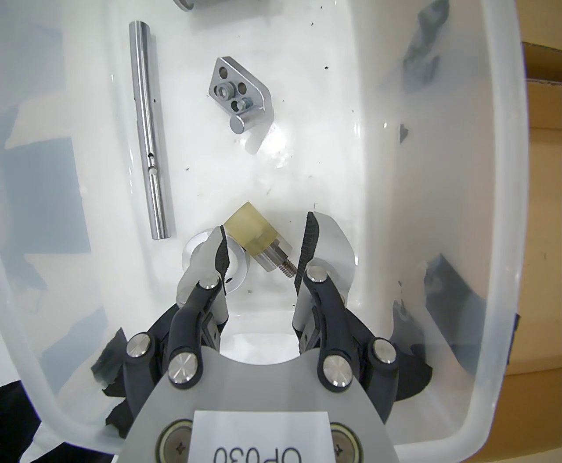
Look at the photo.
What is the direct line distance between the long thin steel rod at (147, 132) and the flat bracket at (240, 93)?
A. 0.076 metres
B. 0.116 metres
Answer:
A.
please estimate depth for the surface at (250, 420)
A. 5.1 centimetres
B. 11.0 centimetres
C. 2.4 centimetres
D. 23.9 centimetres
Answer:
A.
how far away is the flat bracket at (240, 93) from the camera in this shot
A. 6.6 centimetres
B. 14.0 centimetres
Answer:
B.
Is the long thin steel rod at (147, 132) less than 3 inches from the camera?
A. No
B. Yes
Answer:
A.
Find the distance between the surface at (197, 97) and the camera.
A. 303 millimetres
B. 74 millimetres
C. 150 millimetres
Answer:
C.
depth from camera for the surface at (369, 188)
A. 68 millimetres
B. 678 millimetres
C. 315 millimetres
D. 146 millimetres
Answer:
D.
